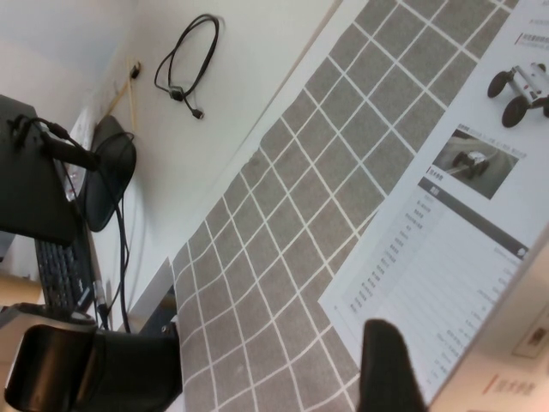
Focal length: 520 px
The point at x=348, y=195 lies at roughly 449mm from the camera.
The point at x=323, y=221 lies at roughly 466mm from the camera.
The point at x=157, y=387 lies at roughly 530mm from the camera.
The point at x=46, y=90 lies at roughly 1261mm from the camera.
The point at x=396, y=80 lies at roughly 436mm from the camera.
